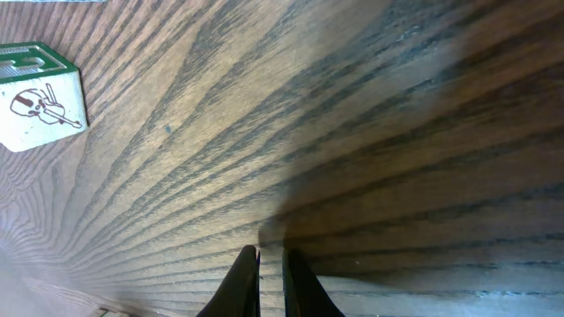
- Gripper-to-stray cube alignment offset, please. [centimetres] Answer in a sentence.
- Getting the TCP in line with the stray cube takes 9 cm left and 5 cm up.
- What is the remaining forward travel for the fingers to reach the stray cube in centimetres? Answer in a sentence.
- In the pointing direction, the distance still to close between the jaws and the stray cube is 4 cm.
